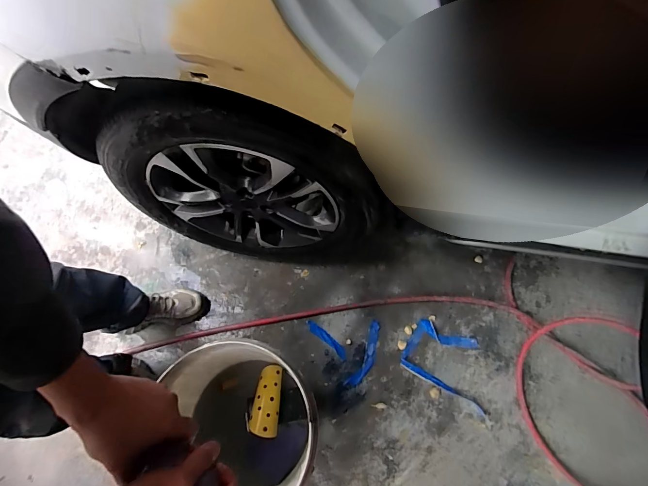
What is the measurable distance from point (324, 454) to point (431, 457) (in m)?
0.27

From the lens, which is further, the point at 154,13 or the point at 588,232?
the point at 588,232

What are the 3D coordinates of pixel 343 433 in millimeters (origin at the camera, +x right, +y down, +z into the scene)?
(49, 483, 873)

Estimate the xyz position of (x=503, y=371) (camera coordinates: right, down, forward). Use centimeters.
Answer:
(48.4, 34.7, 92.6)

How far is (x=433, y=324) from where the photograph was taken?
977mm

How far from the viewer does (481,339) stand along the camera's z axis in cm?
97.0

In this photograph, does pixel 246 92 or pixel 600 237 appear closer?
pixel 246 92

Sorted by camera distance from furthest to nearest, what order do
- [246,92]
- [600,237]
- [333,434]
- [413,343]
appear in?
[413,343]
[333,434]
[600,237]
[246,92]

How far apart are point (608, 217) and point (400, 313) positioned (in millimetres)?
532

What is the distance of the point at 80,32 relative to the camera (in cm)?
37.8

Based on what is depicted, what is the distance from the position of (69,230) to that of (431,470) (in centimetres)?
124.4

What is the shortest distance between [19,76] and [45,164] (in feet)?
2.87

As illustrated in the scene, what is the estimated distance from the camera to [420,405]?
2.943 ft

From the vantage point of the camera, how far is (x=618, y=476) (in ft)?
2.62

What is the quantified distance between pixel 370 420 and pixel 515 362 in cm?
42.0

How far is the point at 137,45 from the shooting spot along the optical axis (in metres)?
0.38

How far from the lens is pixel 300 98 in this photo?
0.41 m

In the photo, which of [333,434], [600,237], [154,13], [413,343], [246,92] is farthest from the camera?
[413,343]

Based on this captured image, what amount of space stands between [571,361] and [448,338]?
1.033 feet

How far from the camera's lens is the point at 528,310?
98.7 cm

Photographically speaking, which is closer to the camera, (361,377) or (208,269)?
(361,377)

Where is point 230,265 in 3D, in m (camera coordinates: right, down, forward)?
(-0.290, 0.070, 1.063)

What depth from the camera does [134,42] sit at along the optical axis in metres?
0.37
